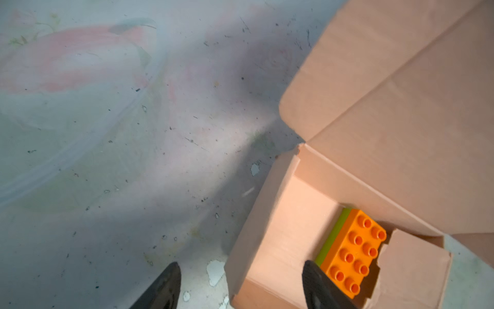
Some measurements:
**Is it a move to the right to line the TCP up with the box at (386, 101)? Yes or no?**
yes

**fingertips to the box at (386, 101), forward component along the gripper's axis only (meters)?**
~0.017 meters

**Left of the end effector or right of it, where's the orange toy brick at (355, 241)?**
right

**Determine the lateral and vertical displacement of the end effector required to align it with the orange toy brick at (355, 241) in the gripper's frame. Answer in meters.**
0.102 meters right, 0.032 meters down

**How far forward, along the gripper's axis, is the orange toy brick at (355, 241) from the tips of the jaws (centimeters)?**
~4.5 centimeters

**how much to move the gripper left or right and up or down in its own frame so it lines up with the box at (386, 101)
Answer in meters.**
0.065 meters right, 0.078 meters up

